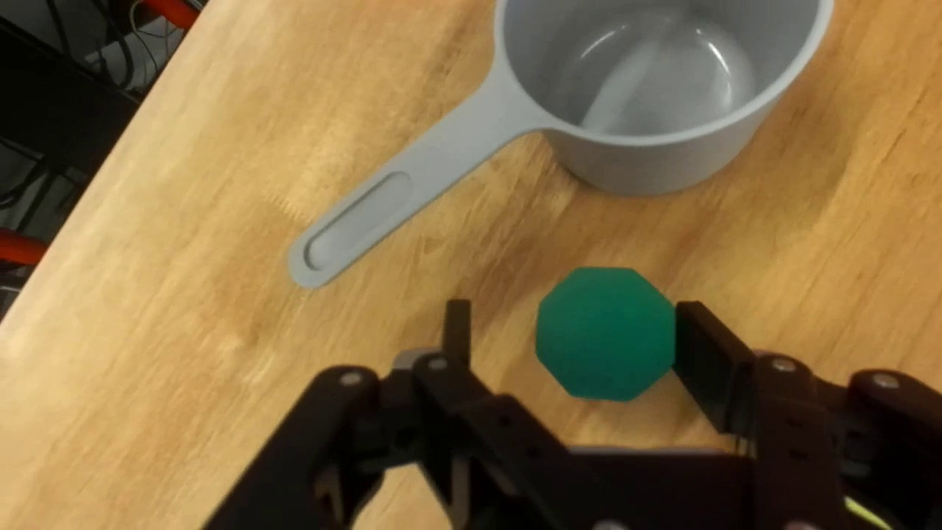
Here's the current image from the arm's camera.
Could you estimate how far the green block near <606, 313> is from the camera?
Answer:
I'd estimate 14.3 cm.
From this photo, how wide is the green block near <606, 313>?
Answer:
Just about 3.7 cm.
